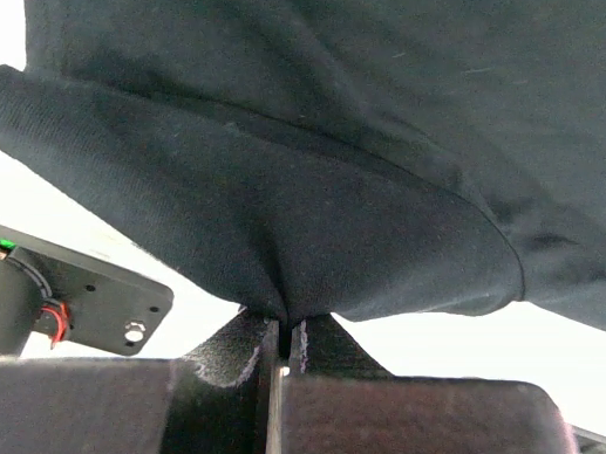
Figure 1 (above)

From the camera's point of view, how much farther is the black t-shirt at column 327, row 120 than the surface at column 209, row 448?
The black t-shirt at column 327, row 120 is 14.9 centimeters farther back.
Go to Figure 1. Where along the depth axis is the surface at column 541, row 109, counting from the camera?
Approximately 20.6 centimeters.
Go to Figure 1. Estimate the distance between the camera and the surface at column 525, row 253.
It's 23.9 centimeters away.
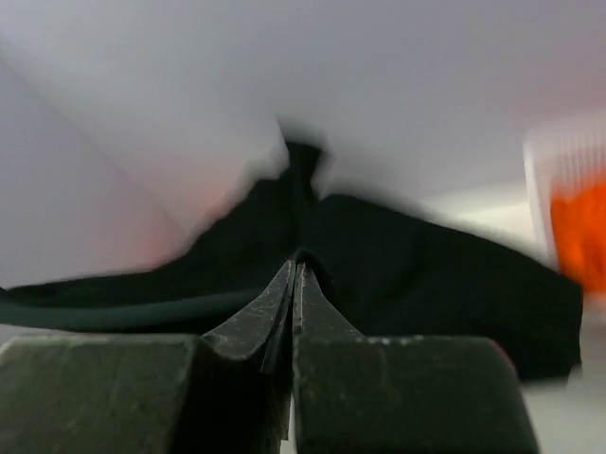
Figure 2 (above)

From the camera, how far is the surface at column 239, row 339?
7.5 centimeters from the camera.
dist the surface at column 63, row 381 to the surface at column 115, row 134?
100.7 centimeters or so.
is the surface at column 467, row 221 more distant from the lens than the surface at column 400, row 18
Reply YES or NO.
YES.
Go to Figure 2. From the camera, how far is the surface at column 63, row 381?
Roughly 3.1 centimeters from the viewpoint.
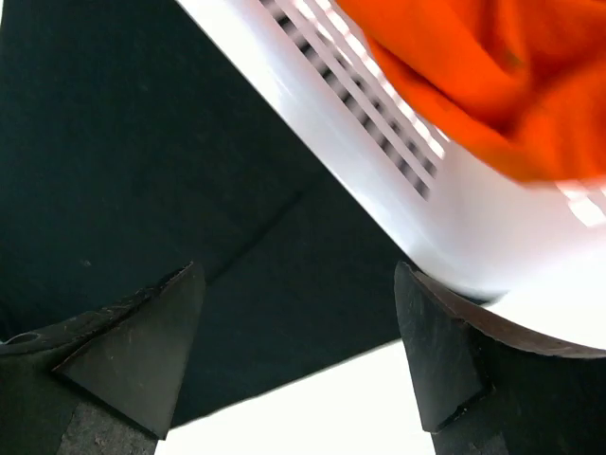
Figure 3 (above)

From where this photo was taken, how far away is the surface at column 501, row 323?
I'd say 8.6 centimeters.
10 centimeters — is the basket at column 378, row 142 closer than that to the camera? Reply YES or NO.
NO.
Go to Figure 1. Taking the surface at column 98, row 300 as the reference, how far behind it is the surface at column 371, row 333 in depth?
Roughly 6.3 centimeters farther from the camera.
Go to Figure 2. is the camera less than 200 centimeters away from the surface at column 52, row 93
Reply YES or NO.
YES.
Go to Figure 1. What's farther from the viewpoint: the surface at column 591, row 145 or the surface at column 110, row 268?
The farther one is the surface at column 110, row 268.
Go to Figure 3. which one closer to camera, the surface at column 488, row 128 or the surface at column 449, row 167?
Pretty sure it's the surface at column 488, row 128.
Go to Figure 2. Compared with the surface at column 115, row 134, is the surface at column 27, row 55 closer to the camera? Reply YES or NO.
YES.
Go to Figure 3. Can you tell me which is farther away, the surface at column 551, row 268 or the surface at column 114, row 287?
the surface at column 114, row 287
